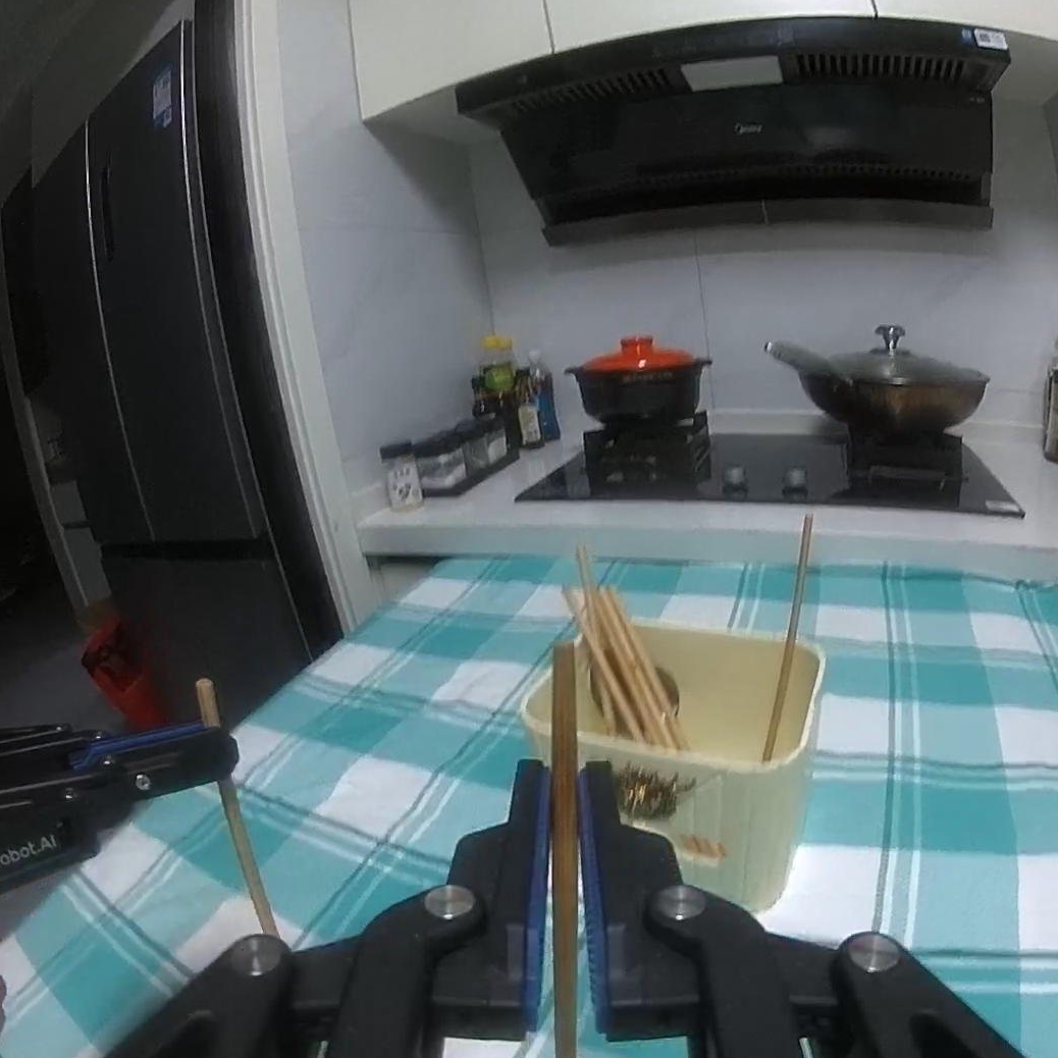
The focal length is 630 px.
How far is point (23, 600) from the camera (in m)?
3.281
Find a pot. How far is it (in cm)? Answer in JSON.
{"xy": [640, 382], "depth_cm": 93.3}
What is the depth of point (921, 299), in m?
0.946
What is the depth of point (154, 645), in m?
1.414
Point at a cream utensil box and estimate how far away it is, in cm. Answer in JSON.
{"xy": [736, 824], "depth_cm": 30.0}
